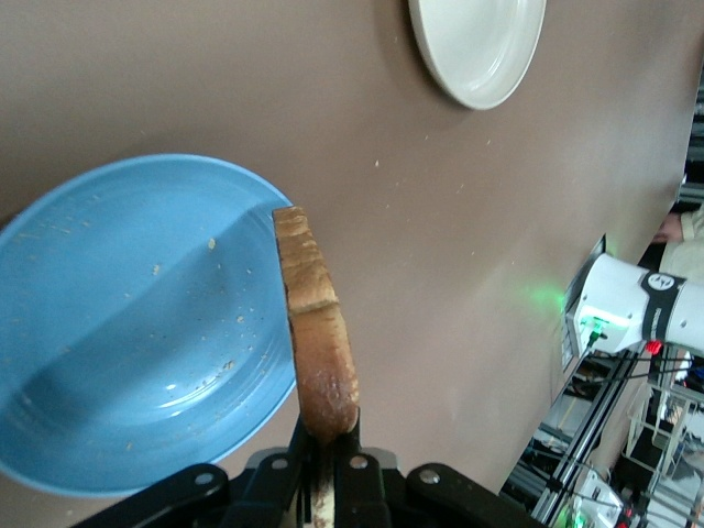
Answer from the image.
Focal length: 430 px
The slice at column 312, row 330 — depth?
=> Approx. 12.4 centimetres
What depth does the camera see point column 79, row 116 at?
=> Approx. 20.9 centimetres
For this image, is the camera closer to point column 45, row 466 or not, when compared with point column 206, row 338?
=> Yep
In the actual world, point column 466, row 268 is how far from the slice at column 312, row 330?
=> Approx. 40.6 centimetres
